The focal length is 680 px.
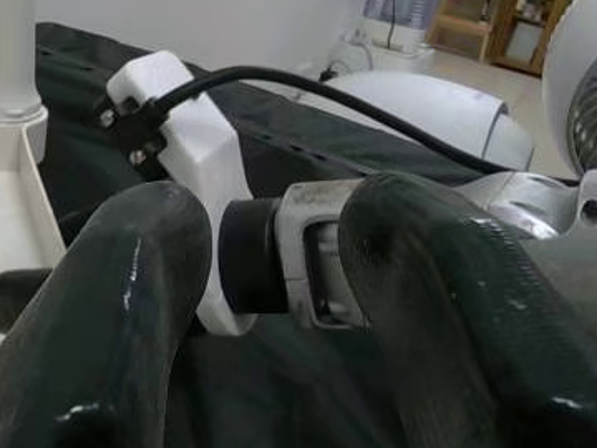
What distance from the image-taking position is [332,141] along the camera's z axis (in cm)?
56.4

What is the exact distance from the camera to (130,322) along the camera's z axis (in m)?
0.06

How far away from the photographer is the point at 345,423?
11.49 inches

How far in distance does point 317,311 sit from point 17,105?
0.26m

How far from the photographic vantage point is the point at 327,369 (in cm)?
31.7

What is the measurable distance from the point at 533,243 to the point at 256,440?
0.421 ft

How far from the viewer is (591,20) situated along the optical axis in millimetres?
363

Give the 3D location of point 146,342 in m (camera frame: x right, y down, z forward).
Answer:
(-0.014, 0.011, 0.063)

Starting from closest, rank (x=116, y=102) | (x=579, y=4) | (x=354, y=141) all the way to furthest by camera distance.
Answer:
(x=116, y=102)
(x=579, y=4)
(x=354, y=141)

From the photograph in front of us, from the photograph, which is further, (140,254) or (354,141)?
(354,141)

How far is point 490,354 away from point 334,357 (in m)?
0.27

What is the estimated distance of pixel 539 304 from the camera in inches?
2.63

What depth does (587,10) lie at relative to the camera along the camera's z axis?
0.37m

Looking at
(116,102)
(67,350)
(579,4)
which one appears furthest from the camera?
(579,4)

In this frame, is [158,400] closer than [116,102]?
Yes

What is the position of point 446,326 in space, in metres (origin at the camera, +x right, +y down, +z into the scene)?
(0.014, 0.010, 0.070)

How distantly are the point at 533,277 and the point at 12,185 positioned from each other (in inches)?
13.54

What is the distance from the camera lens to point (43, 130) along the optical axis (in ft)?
1.36

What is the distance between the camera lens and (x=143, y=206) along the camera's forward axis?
0.08 meters

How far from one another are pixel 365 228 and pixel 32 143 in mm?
360

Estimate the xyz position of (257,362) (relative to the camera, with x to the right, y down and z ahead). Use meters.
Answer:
(-0.019, 0.062, 0.311)

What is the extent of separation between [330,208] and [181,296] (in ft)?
0.57

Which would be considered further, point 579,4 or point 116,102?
point 579,4
